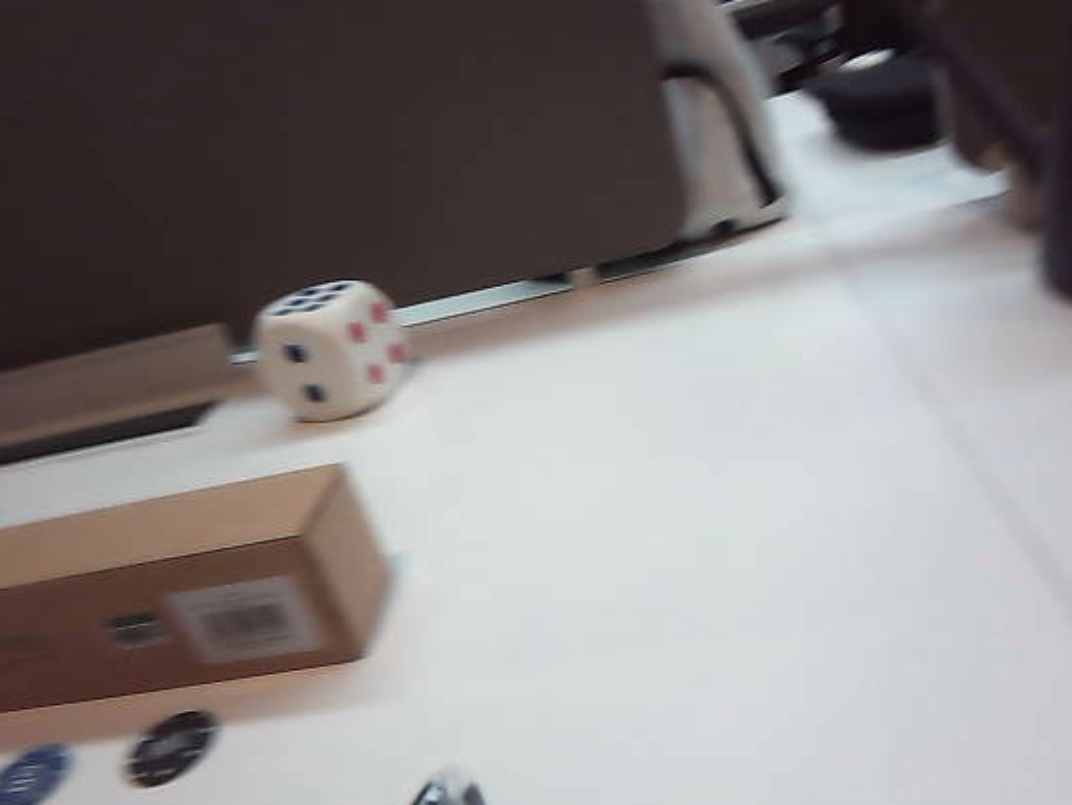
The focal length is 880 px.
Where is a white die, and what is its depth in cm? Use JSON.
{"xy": [334, 351], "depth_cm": 62.2}
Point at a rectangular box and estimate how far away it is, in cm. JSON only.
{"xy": [256, 575], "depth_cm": 37.7}
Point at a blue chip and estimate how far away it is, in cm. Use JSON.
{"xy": [36, 774], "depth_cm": 38.1}
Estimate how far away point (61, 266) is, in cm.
79.9
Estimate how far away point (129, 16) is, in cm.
68.0
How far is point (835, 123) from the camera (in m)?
0.980
